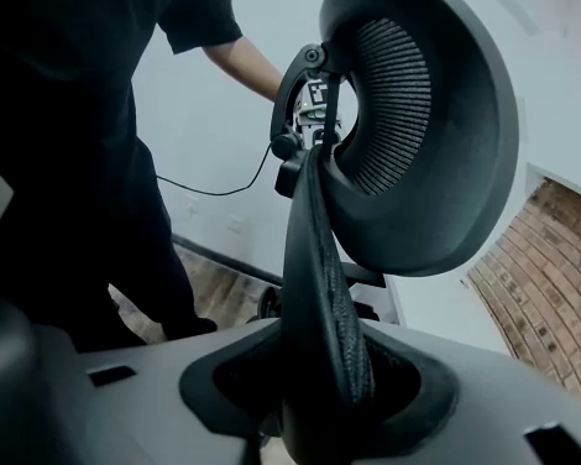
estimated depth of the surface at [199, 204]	42.3 inches.
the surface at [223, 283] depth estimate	46.7 inches.
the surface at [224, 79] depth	28.0 inches.
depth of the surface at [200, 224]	45.2 inches.
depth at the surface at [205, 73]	27.8 inches.
